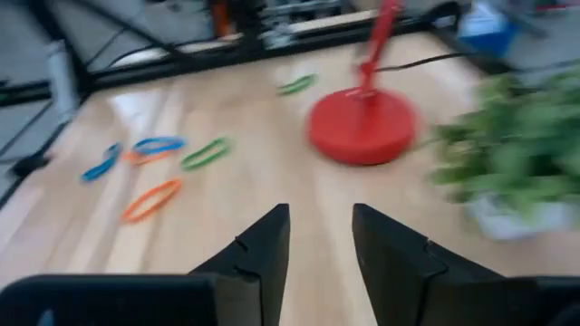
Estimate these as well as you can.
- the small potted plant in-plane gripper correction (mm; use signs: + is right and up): [132, 2]
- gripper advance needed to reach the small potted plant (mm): 87
